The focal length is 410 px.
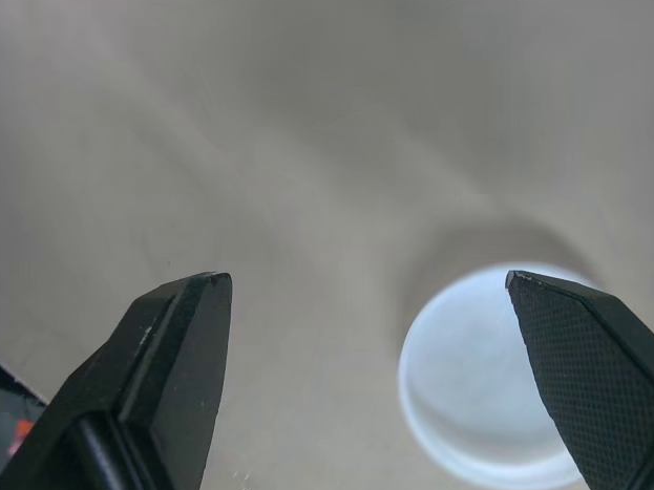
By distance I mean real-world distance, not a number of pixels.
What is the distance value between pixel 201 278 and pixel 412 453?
3.88 inches

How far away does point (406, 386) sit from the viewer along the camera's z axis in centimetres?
13.7

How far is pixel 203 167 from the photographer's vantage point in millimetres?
148

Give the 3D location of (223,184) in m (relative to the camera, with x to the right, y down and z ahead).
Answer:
(-0.037, -0.022, 0.147)

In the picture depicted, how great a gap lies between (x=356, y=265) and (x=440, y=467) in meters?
0.07

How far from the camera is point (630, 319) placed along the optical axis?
0.07 m

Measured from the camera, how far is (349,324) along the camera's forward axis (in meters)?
0.14

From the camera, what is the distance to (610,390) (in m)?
0.07

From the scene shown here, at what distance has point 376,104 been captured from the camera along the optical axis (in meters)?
0.14

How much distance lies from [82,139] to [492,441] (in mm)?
180

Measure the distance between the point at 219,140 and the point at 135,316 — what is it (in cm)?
9.2

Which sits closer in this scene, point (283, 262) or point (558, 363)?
point (558, 363)

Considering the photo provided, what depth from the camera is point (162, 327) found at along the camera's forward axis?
6.7 centimetres

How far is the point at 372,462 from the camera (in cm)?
13.9

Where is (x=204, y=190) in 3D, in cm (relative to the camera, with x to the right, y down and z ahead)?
(-4.4, -2.0, 14.8)

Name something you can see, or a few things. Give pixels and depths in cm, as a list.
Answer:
- white lid (486, 382): 13.1 cm

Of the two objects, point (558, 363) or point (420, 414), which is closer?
point (558, 363)
